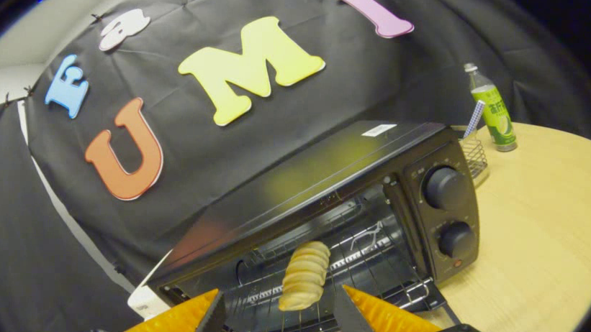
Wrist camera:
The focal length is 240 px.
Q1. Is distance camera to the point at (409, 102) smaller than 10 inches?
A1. No

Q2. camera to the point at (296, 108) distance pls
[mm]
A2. Depth: 594 millimetres.

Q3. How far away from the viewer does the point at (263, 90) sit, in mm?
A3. Maybe 603 millimetres.

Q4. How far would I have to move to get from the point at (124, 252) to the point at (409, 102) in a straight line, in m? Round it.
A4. I get 1.07 metres.

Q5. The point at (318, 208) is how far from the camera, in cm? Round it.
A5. Approximately 16 centimetres.

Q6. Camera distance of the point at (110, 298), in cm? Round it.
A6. 52 centimetres or so.

